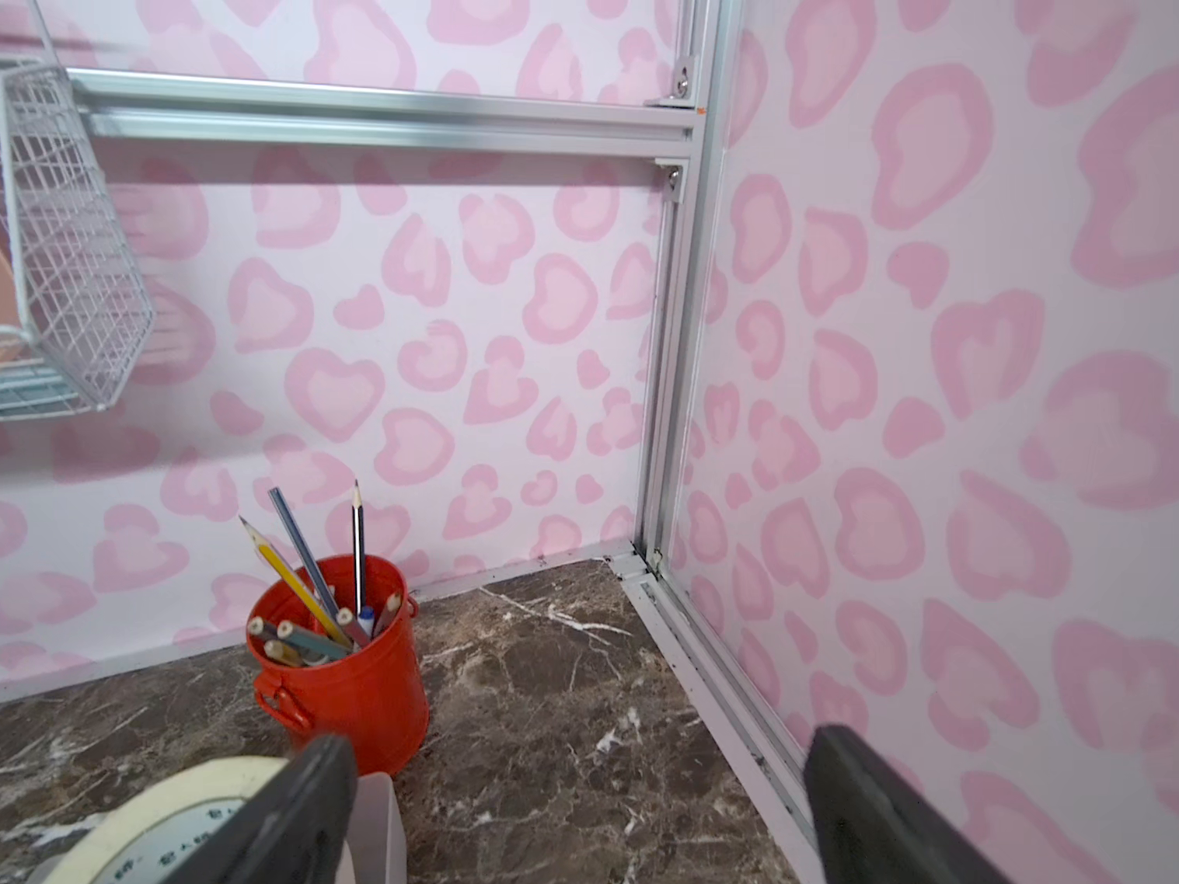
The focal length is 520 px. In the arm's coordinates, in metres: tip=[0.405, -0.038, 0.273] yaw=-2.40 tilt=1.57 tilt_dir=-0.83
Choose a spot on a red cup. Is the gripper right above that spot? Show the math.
Red cup: pixel (355, 697)
Going straight down, the gripper lands: below the picture
Offset right in the picture ≈ -0.131 m
Offset up in the picture ≈ 0.159 m
Picture right, in the arm's axes = (cos(yaw), sin(yaw)) = (cos(-2.40), sin(-2.40)) = (-0.737, -0.675)
Picture up, in the arm's axes = (-sin(yaw), cos(yaw)) = (0.675, -0.737)
Move = offset right · picture right + offset up · picture up = -0.131 · (-0.737, -0.675) + 0.159 · (0.675, -0.737) = (0.204, -0.029) m
New position = tip + move = (0.405, -0.038) + (0.204, -0.029) = (0.609, -0.067) m
Length of the move = √(0.204² + (-0.029)²) = 0.206 m
Lined up (within 0.02 m)? 0.206 ≥ 0.02, so no
